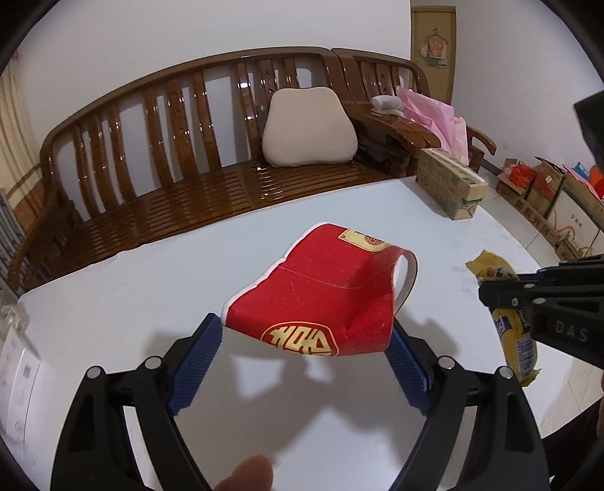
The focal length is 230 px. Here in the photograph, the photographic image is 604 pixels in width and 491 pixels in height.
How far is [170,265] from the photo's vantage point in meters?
0.286

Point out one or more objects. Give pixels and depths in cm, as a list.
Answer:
- table (113, 302): 24.0 cm

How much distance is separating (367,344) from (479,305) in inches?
9.03

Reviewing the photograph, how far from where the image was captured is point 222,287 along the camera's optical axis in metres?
0.259

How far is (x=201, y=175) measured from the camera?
995mm

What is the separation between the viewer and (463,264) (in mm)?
260

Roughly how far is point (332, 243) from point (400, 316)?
13.2 centimetres

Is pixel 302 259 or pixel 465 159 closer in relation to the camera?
pixel 302 259

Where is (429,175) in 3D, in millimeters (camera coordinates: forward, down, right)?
(360, -143, 237)

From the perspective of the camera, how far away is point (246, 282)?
263 millimetres

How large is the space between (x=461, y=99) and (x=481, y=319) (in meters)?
2.863

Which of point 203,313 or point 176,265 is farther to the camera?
point 176,265

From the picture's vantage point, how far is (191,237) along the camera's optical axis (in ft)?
1.065

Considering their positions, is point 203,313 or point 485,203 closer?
point 203,313

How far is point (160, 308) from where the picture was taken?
0.779 ft

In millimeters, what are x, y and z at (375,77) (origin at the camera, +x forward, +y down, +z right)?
(1038, -1054, 449)

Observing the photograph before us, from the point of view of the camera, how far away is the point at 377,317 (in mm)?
89

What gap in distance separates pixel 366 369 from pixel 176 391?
0.170 m
